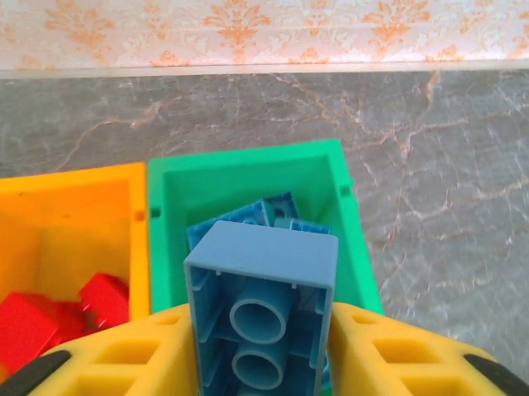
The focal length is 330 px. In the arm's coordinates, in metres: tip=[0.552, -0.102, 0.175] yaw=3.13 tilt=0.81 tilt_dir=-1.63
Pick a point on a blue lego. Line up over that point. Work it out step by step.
Blue lego: pixel (276, 346)
Going straight down, the gripper lands at: (264, 318)
Offset right in the picture ≈ 0.002 m
Offset up in the picture ≈ -0.007 m
Picture right, in the arm's axes = (cos(yaw), sin(yaw)) = (cos(3.13), sin(3.13)) = (-1.000, 0.012)
Picture up, in the arm's axes = (-sin(yaw), cos(yaw)) = (-0.012, -1.000)
Move = offset right × picture right + offset up × picture up = 0.002 × (-1.000, 0.012) + (-0.007) × (-0.012, -1.000) = (-0.002, 0.007) m
New position = tip + move = (0.552, -0.102) + (-0.002, 0.007) = (0.550, -0.095) m
Distance to move = √((-0.002)² + 0.007²) = 0.007 m
Lined up before the move (within 0.02 m)? 0.007 < 0.02, so yes
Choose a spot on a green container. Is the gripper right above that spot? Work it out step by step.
Green container: pixel (193, 189)
Going straight down, the gripper lands at: (264, 318)
Offset right in the picture ≈ -0.042 m
Offset up in the picture ≈ 0.082 m
Picture right, in the arm's axes = (cos(yaw), sin(yaw)) = (cos(3.13), sin(3.13)) = (-1.000, 0.012)
Picture up, in the arm's axes = (-sin(yaw), cos(yaw)) = (-0.012, -1.000)
Move = offset right × picture right + offset up × picture up = -0.042 × (-1.000, 0.012) + 0.082 × (-0.012, -1.000) = (0.041, -0.083) m
New position = tip + move = (0.552, -0.102) + (0.041, -0.083) = (0.593, -0.185) m
Distance to move = √(0.041² + (-0.083)²) = 0.093 m
Lined up (within 0.02 m)? 0.093 ≥ 0.02, so no
